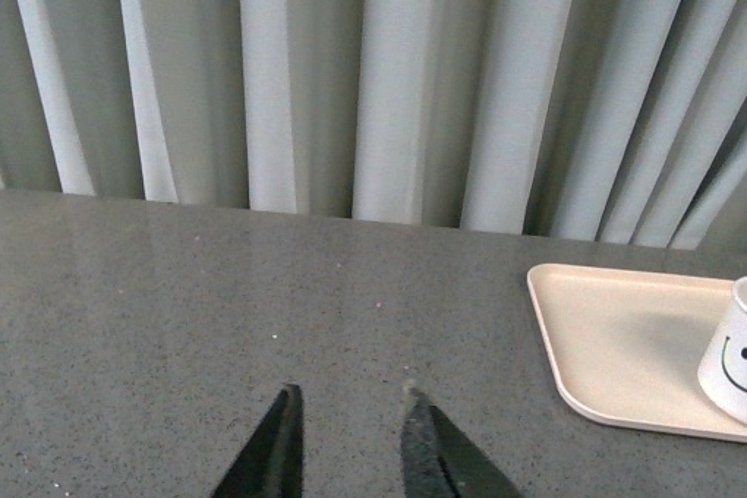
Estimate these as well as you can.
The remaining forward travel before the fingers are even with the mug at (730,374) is 24.9 cm.
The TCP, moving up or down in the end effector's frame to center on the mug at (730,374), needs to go 19.7 cm down.
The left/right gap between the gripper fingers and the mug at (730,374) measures 30.5 cm to the right.
